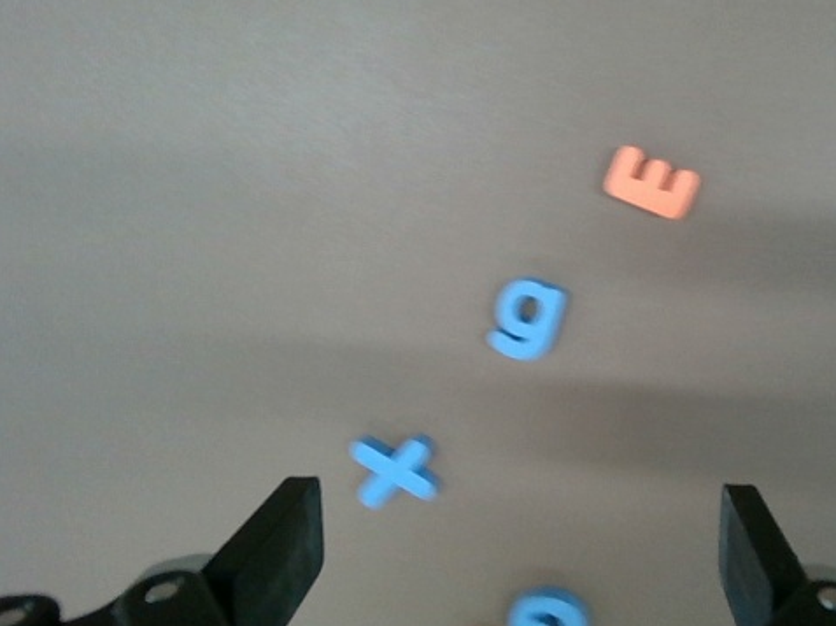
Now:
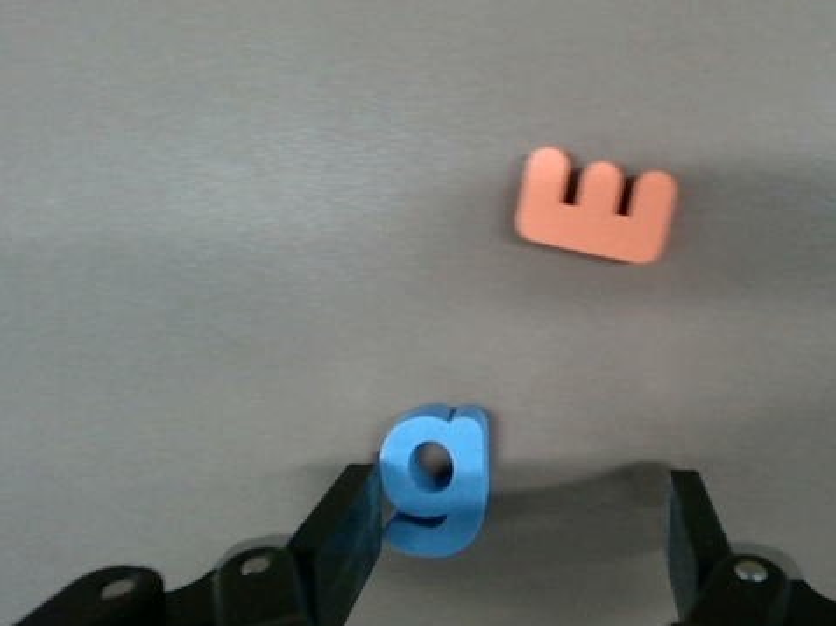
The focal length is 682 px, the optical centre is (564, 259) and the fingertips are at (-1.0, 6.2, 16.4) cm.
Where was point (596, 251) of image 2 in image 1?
[647, 207]
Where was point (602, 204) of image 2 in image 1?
[655, 182]
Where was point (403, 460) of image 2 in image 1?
[511, 307]
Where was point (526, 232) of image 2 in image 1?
[607, 189]
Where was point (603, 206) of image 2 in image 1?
[656, 183]
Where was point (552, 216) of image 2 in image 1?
[625, 183]
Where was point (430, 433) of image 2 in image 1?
[531, 291]
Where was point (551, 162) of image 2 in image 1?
[630, 154]
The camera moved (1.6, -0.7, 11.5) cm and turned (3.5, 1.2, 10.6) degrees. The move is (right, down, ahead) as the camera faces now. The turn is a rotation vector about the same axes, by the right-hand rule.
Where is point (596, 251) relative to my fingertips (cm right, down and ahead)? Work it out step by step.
Same point in image 1: (647, 207)
Lens distortion: small, but the point shifts too little to triangulate reliably
Estimated depth ≈ 14.7 cm
Right of the camera = (x - centre x) · depth / focal length = (596 - 564) · 14.7 / 682 = 0.7 cm
Down from the camera = (y - centre y) · depth / focal length = (251 - 259) · 14.7 / 682 = -0.2 cm
Offset = (right, down, depth) - fingertips = (0.7, -0.2, 14.7) - (-1.0, 6.2, 16.4) = (1.7, -6.4, -1.7) cm
Is that point where the fingertips would close? no
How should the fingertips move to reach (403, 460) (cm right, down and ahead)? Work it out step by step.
Same point in image 1: (511, 307)
Lens distortion: small
Without the rotation = (511, 307) rotated by (-3.5, -1.2, -10.6) degrees = (510, 359)
Shift in x = 510 - 403 = 107 px
Pixels from centre = 510 - 564 = -54 px
Depth = (focal length · move right - pixels from centre · move ahead) / shift = (682 · 1.6 - (-54) · 11.5) / 107 = (1091.2 - (-621)) / 107 = 1712.2 / 107 = 16.0 cm
Right of the camera = (x - centre x) · depth / focal length = (403 - 564) · 16.0 / 682 = -3.8 cm
Down from the camera = (y - centre y) · depth / focal length = (460 - 259) · 16.0 / 682 = 4.7 cm
Offset = (right, down, depth) - fingertips = (-3.8, 4.7, 16.0) - (-1.0, 6.2, 16.4) = (-2.8, -1.5, -0.4) cm
Is that point where the fingertips would close? maybe
